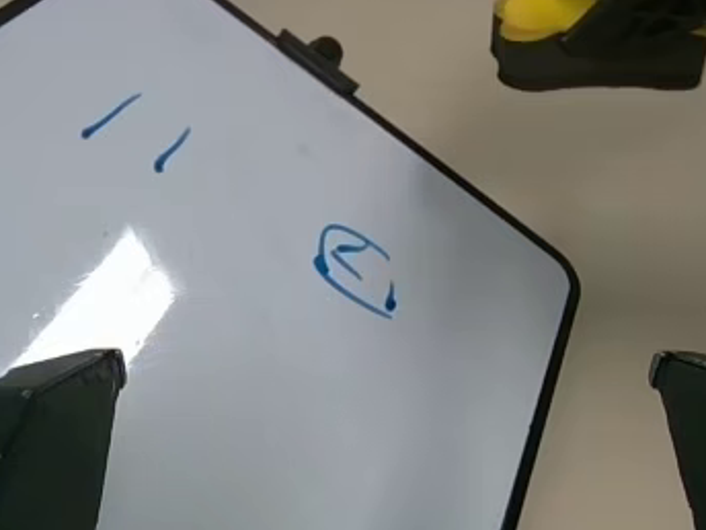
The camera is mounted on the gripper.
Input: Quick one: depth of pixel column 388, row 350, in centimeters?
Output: 22.9
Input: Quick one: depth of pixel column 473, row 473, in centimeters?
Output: 21.9
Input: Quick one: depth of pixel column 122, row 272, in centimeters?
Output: 20.1
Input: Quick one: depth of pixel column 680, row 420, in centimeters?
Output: 10.0
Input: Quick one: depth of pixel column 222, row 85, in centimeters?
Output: 25.6
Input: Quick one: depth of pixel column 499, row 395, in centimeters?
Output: 23.9
